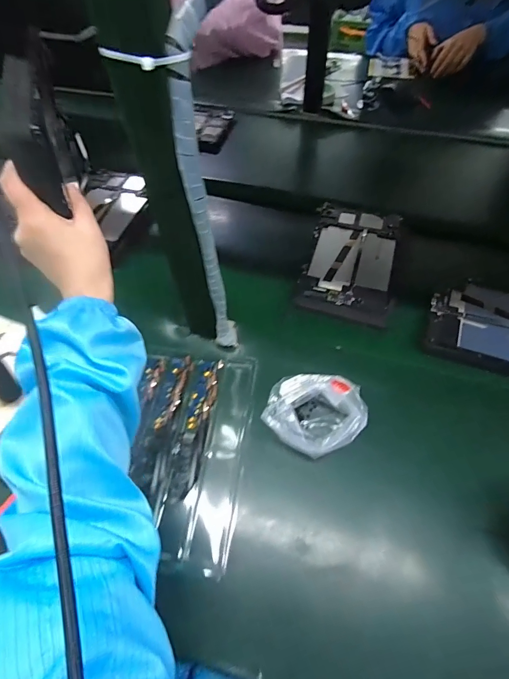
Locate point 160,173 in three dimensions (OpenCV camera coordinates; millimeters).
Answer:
(-82, -146, 323)

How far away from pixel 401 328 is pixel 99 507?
1.491 feet

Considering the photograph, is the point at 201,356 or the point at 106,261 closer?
the point at 106,261

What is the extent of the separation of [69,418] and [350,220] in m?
0.59

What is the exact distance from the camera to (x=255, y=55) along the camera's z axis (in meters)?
1.08

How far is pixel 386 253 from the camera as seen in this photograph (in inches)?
25.02

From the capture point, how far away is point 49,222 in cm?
31.9

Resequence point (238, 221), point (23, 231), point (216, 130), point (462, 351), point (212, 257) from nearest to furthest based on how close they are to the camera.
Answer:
point (23, 231)
point (212, 257)
point (462, 351)
point (238, 221)
point (216, 130)

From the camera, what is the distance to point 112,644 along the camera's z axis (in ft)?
0.67

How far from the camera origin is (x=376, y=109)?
0.94 m

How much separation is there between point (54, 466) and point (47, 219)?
0.772 ft

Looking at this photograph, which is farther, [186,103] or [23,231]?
[23,231]

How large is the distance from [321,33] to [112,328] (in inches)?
31.80

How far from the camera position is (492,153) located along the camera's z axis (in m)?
1.18

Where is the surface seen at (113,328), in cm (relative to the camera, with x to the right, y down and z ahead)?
(-12.5, -1.0, 32.3)

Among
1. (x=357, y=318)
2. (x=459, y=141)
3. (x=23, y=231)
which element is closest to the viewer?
(x=23, y=231)

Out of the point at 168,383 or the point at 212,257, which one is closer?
the point at 212,257

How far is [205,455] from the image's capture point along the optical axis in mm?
459

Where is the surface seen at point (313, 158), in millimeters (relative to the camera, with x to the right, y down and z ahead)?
(159, -487, 988)

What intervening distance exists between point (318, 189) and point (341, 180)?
64 mm

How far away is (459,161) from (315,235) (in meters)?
0.99

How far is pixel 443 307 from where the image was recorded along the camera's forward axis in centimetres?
55.9

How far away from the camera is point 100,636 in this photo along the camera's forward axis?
20.3 centimetres
